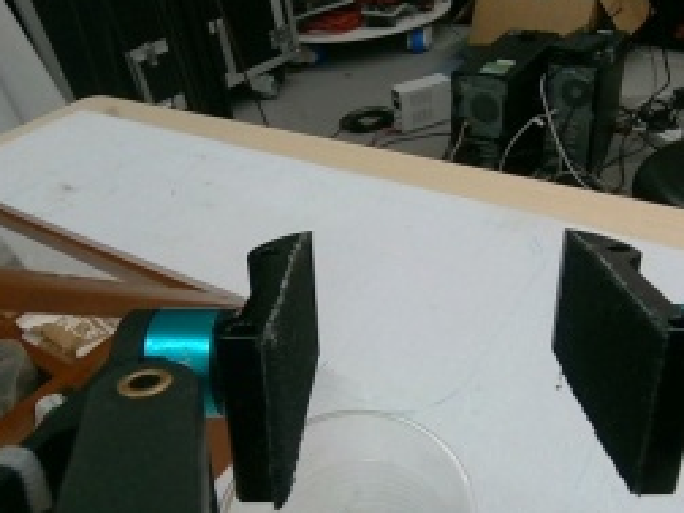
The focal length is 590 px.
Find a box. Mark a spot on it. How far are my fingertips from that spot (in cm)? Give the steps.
Where the fingertips would meet: at (437, 345), depth ≈ 11.2 cm
Box: at (517, 14), depth ≈ 248.1 cm
Ahead = object depth - fingertip depth = 248.1 - 11.2 = 236.9 cm
Right of the fingertips ≈ 52.5 cm
Down from the fingertips ≈ -125.8 cm
Total distance = √(ahead² + right² + down²) = √(236.9² + 52.5² + (-125.8)²) = 273.3 cm
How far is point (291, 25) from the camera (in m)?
2.58
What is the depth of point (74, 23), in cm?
167.3
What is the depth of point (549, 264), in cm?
38.0
